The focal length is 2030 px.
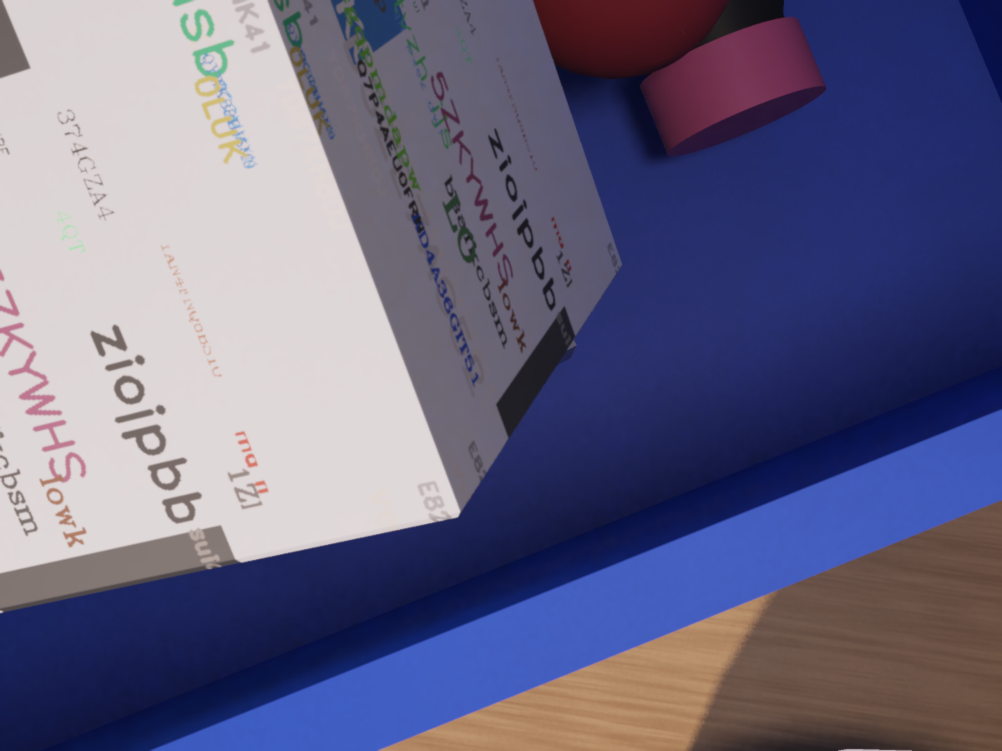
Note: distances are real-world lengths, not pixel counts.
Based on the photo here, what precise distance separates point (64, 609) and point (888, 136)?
178 mm

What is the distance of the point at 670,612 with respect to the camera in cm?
21.2

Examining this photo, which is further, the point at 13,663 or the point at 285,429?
the point at 13,663

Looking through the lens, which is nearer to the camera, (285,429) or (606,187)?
(285,429)

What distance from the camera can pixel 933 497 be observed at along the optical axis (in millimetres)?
213

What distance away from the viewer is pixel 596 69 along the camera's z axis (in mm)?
318

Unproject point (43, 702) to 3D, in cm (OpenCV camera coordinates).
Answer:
(-8.5, 6.1, 37.7)

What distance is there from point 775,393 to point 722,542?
0.562ft

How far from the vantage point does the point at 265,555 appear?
20.1 centimetres

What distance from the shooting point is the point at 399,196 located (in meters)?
0.195

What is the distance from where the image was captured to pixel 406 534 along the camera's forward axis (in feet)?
1.243

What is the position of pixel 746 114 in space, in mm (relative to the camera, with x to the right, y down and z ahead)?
(42, -45, 350)

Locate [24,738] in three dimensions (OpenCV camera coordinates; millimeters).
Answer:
(-88, 67, 377)

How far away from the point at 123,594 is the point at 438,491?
19.9cm

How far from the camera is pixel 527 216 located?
0.227 meters

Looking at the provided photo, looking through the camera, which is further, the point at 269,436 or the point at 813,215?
the point at 813,215

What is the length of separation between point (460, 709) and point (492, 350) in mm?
38

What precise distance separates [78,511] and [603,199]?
19.5cm

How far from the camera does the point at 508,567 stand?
353 mm

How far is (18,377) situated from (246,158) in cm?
3.5

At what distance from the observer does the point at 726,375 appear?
14.99 inches
